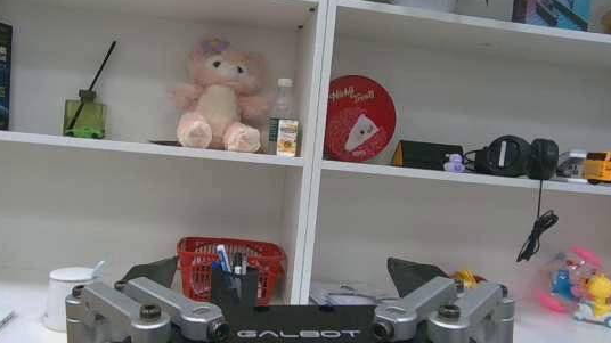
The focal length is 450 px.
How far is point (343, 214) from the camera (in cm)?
119.1
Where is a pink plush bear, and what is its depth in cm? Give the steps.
Pixel: (219, 98)
Edge pixels: (171, 90), (267, 98)
Apparent span = √((267 - 171)² + (98 - 90)²) = 96 px
Real span ≈ 22.2 cm
Distance from the camera = focal length × real span / apparent span = 450 × 22.2 / 96 = 104.1 cm
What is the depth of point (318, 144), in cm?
93.5
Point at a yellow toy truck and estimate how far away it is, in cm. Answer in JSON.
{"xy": [607, 166], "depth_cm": 108.0}
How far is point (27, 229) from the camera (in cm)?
110.9
